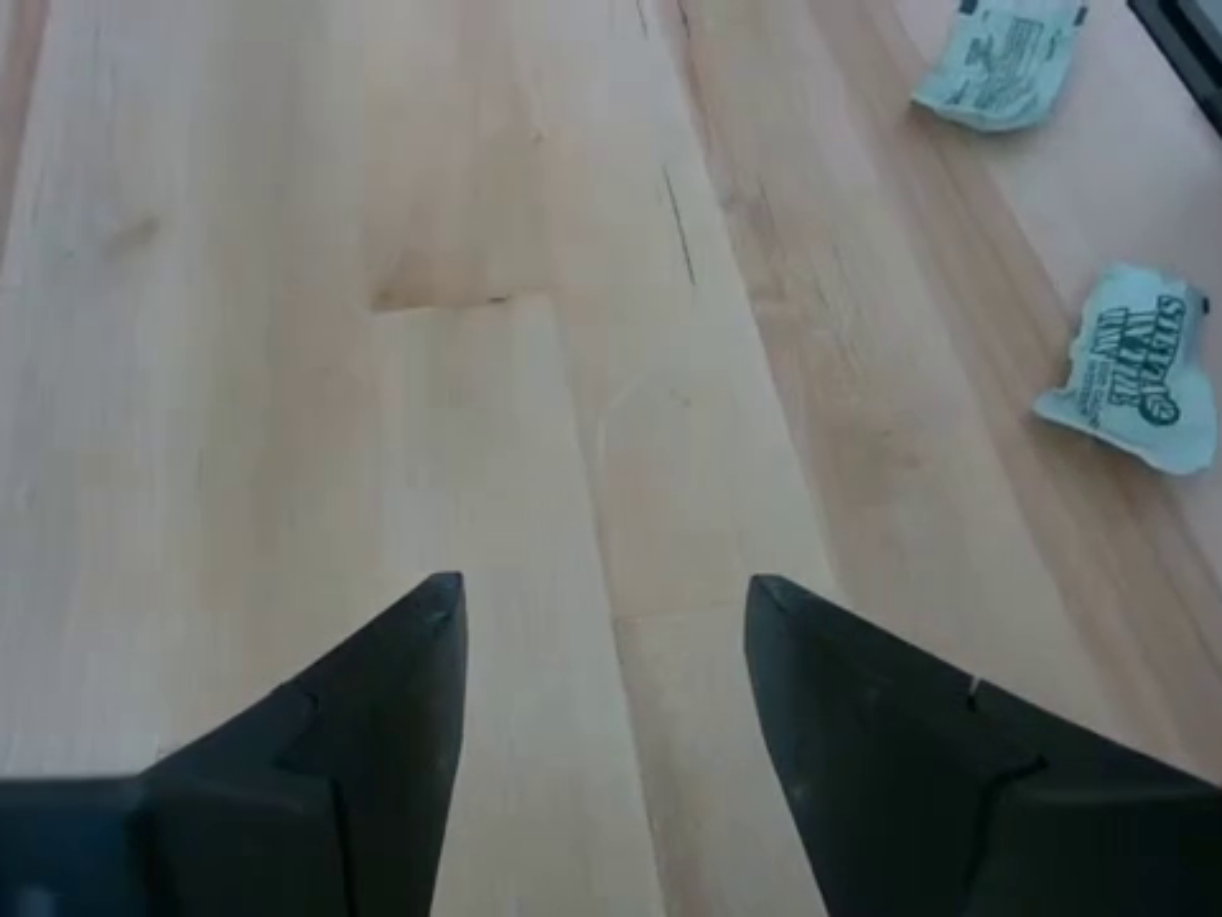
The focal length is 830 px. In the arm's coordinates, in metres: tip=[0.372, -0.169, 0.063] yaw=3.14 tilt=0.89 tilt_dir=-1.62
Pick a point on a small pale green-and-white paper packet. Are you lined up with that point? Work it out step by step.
Small pale green-and-white paper packet: at (1134, 396)
Where the gripper would land if lowered vertically: (574, 707)
Offset right in the image: about 0.120 m
Offset up in the image: about 0.063 m
Image right, in the arm's axes = (cos(yaw), sin(yaw)) = (cos(3.14), sin(3.14)) = (-1.000, 0.002)
Image up, in the arm's axes = (-sin(yaw), cos(yaw)) = (-0.002, -1.000)
Move = offset right * image right + offset up * image up = 0.120 * (-1.000, 0.002) + 0.063 * (-0.002, -1.000) = (-0.120, -0.063) m
Target = tip + move = (0.372, -0.169) + (-0.120, -0.063) = (0.252, -0.232) m
Distance to move = sqrt((-0.120)^2 + (-0.063)^2) = 0.136 m
Lined up (within 0.02 m)? 0.136 >= 0.02, so no
